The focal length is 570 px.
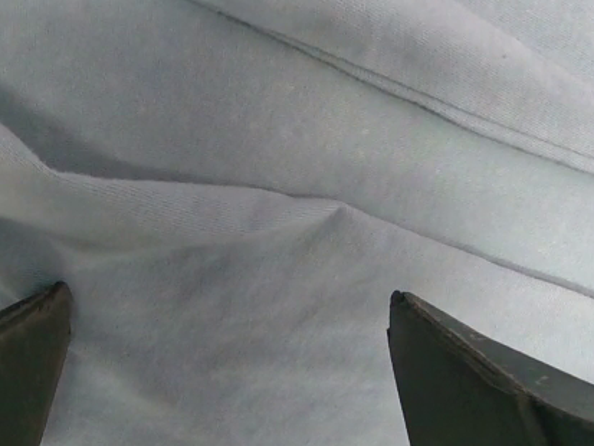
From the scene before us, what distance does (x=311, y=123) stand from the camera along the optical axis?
160mm

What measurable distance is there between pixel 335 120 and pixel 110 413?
110mm

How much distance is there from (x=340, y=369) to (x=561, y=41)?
0.126m

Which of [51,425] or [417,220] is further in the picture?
[417,220]

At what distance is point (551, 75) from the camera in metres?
0.185

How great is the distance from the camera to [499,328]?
21.3 cm

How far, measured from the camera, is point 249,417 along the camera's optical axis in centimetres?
18.4

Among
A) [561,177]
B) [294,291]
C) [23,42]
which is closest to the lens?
[23,42]

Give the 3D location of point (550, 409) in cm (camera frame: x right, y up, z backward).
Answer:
(3.3, -2.4, -7.5)

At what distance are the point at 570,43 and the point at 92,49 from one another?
14.5 cm

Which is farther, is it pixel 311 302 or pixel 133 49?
pixel 311 302

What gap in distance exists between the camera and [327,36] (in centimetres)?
15.3

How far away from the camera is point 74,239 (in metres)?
0.139

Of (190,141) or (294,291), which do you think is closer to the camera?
(190,141)

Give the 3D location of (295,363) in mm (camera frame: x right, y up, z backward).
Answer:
(-1, -46, -184)

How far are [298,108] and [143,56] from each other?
0.044 meters

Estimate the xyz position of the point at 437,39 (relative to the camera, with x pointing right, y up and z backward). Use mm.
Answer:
(40, 52, -166)

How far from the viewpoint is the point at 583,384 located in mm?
90

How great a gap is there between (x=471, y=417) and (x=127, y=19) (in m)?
0.114

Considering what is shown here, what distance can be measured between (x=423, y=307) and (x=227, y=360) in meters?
0.070

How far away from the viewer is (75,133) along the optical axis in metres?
0.137

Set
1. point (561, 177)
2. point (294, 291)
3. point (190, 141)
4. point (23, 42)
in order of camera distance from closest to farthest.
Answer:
point (23, 42), point (190, 141), point (294, 291), point (561, 177)

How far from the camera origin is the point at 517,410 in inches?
3.14
